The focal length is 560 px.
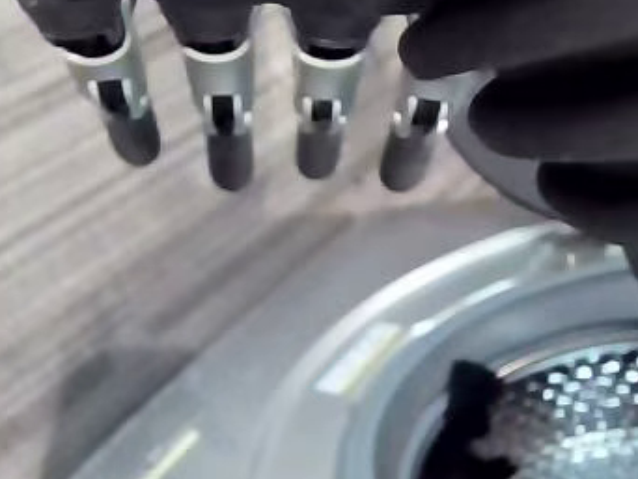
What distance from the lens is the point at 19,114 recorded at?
55.7cm

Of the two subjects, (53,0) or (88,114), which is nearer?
(53,0)

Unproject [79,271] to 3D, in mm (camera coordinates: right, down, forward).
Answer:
(-255, 33, 582)

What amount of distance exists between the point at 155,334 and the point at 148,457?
0.170 m

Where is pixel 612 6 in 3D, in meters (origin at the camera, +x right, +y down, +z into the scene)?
(0.028, -0.022, 0.060)

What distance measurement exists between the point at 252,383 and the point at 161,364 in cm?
16.3

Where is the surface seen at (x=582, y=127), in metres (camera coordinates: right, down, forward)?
(0.029, -0.012, 0.069)

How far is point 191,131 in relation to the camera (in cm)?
68.3

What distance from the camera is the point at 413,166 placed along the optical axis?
0.128 meters

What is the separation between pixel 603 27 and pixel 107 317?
60.7 centimetres

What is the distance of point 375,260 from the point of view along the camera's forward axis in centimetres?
63.4

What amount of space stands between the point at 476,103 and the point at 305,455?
0.380 m

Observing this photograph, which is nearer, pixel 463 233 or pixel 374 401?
pixel 374 401

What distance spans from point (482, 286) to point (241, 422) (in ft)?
0.825

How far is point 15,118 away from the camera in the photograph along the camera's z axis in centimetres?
55.4

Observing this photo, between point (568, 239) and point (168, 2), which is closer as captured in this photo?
point (168, 2)

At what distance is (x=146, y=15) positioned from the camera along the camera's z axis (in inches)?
25.77

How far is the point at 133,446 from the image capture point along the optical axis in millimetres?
526

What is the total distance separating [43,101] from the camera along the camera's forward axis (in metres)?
0.573

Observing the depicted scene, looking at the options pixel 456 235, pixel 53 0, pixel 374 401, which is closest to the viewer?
pixel 53 0

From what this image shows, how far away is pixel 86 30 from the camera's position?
10.7 centimetres

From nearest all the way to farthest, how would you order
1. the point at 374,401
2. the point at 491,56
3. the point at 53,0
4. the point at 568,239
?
the point at 491,56
the point at 53,0
the point at 374,401
the point at 568,239

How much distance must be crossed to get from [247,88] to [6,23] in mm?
557
